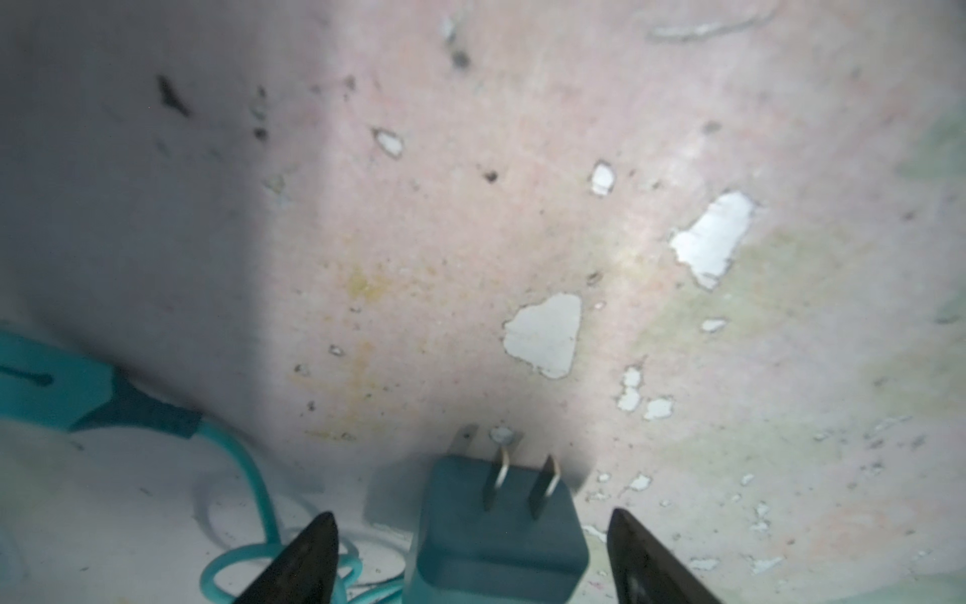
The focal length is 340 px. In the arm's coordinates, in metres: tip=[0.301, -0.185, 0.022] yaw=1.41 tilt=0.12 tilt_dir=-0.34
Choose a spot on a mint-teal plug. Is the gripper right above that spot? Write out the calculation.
Mint-teal plug: at (496, 539)
Where the gripper would land: (472, 488)
Gap right in the picture ≈ 0.007 m
Gap up in the picture ≈ 0.015 m, after correcting for the viewing angle (in raw pixels, the point is below the landing spot)
Picture right, in the arm's axes = (cos(yaw), sin(yaw)) = (cos(1.41), sin(1.41)) = (0.160, 0.987)
Picture up, in the arm's axes = (-sin(yaw), cos(yaw)) = (-0.987, 0.160)
Move = gap right × picture right + gap up × picture up = 0.007 × (0.160, 0.987) + 0.015 × (-0.987, 0.160) = (-0.014, 0.009) m
Target = tip + move = (0.301, -0.185) + (-0.014, 0.009) = (0.287, -0.176) m
Distance to move = √((-0.014)² + 0.009²) = 0.017 m
Lined up (within 0.02 m)? 0.017 < 0.02, so yes
